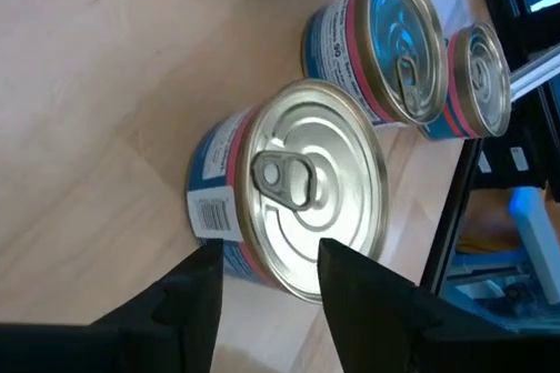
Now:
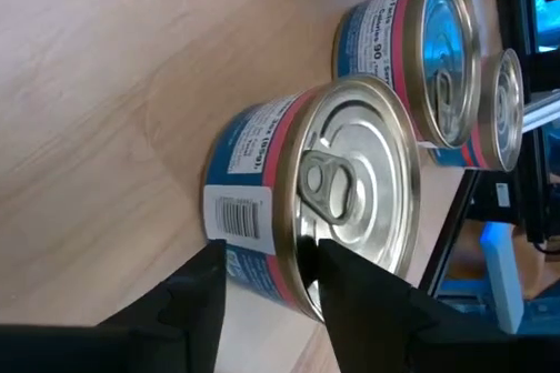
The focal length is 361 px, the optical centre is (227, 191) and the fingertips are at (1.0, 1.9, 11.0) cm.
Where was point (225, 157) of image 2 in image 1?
[200, 165]
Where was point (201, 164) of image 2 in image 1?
[185, 173]
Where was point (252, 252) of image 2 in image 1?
[229, 242]
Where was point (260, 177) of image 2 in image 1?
[224, 179]
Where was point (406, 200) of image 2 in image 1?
[374, 181]
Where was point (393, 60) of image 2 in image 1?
[351, 56]
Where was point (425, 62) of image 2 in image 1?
[377, 54]
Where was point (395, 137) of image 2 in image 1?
[351, 127]
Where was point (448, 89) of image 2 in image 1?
[412, 71]
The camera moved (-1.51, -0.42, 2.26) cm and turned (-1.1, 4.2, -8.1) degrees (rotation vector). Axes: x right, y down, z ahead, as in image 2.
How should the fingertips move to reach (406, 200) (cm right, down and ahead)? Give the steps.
Same point in image 1: (374, 181)
Lens distortion: small
Without the rotation = (374, 181) rotated by (1.1, -4.2, 8.1) degrees = (345, 193)
Parallax in x = 345 − 406 = -61 px
Pixels from centre = 345 − 227 = 118 px
Depth = (focal length × move right − pixels from centre × move ahead) / parallax = (361 × (-1.51) − 118 × 2.26) / (-61) = (-545.11 − 266.68) / (-61) = -811.79 / (-61) = 13.3 cm
Right of the camera = (x − centre x) × depth / focal length = (406 − 227) × 13.3 / 361 = 6.6 cm
Down from the camera = (y − centre y) × depth / focal length = (200 − 191) × 13.3 / 361 = 0.3 cm
From the fingertips = (right, down, depth) − fingertips = (6.6, 0.3, 13.3) − (1.0, 1.9, 11.0) = (5.6, -1.6, 2.3) cm
Between the fingers? no
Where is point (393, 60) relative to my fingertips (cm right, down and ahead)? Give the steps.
Same point in image 1: (351, 56)
Lens distortion: small
Without the rotation = (351, 56) rotated by (1.1, -4.2, 8.1) degrees = (341, 68)
Parallax in x = 341 − 393 = -52 px
Pixels from centre = 341 − 227 = 114 px
Depth = (focal length × move right − pixels from centre × move ahead) / parallax = (361 × (-1.51) − 114 × 2.26) / (-52) = (-545.11 − 257.64) / (-52) = -802.75 / (-52) = 15.4 cm
Right of the camera = (x − centre x) × depth / focal length = (393 − 227) × 15.4 / 361 = 7.1 cm
Down from the camera = (y − centre y) × depth / focal length = (60 − 191) × 15.4 / 361 = -5.6 cm
From the fingertips = (right, down, depth) − fingertips = (7.1, -5.6, 15.4) − (1.0, 1.9, 11.0) = (6.1, -7.5, 4.4) cm
Between the fingers? no
